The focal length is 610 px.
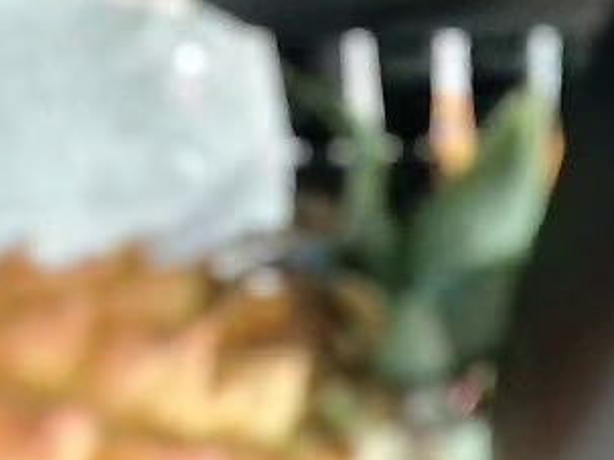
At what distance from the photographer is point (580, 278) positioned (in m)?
0.059

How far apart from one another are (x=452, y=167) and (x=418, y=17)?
0.044 m

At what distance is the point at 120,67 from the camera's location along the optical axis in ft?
1.914

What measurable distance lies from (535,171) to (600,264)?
3.5cm

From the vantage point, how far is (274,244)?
0.445ft

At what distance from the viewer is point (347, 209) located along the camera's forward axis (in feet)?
0.420

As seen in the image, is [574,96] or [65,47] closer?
[574,96]

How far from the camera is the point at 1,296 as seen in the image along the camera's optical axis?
0.416 ft

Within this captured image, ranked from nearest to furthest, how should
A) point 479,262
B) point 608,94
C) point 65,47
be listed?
point 608,94 → point 479,262 → point 65,47

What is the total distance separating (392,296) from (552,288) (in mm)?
62

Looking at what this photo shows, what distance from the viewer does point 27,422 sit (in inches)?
4.37

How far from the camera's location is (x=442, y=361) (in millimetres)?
108

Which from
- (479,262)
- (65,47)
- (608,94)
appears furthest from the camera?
(65,47)

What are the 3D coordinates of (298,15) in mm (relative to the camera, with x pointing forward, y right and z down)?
(68, -1, -23)

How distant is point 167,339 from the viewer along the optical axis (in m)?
0.121

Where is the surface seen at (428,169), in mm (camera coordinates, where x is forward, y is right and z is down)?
(119, 24, -12)

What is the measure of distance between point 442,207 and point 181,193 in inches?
24.51

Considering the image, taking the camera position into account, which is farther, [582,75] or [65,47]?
[65,47]

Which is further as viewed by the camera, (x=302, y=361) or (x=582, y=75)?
(x=302, y=361)

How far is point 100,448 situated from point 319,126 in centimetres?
6.8

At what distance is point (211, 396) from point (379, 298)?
0.117 ft

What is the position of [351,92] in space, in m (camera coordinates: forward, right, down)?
(0.114, 0.008, -0.025)

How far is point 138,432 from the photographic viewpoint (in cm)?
11.8
